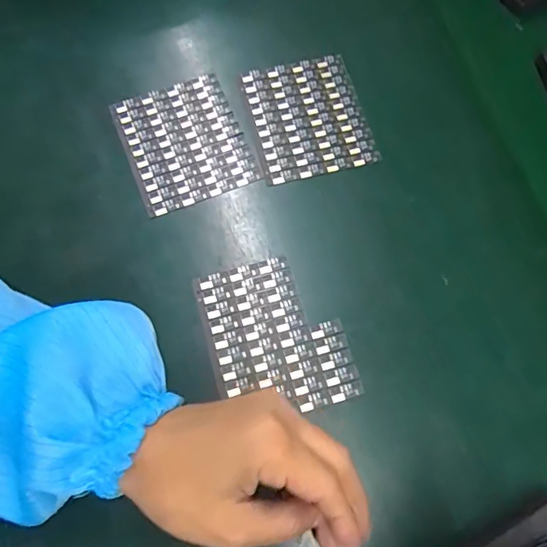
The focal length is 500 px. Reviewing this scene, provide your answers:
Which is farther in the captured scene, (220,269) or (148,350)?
(220,269)

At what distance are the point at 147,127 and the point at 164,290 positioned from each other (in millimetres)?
123

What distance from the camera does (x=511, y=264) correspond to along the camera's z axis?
0.327m

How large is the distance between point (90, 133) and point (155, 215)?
0.083 meters

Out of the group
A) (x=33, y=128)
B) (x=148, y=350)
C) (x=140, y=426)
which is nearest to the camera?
(x=140, y=426)

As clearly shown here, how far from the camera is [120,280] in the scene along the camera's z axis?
325 millimetres

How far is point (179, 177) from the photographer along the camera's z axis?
13.73 inches

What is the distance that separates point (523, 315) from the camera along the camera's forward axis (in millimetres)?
317

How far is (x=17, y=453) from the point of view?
225mm

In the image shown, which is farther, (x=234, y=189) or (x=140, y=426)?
(x=234, y=189)

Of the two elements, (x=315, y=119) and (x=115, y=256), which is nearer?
(x=115, y=256)

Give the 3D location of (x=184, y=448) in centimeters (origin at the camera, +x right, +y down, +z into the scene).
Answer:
(-4.1, 8.1, 23.1)

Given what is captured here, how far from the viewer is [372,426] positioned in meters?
0.297

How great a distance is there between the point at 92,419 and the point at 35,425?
2.4cm

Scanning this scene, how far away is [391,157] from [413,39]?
10.7 centimetres

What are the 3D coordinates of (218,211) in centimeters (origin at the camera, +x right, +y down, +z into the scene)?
(-3.7, -4.2, 34.0)

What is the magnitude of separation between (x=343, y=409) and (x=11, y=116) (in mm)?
315

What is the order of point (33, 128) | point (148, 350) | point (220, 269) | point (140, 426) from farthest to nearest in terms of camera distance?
point (33, 128)
point (220, 269)
point (148, 350)
point (140, 426)

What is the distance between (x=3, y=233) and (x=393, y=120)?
282mm

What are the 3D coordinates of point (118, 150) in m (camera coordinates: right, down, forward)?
(-0.110, -0.087, 0.353)

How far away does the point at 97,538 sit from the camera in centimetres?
27.5

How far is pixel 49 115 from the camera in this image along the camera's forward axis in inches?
14.58

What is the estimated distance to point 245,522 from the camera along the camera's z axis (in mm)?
229
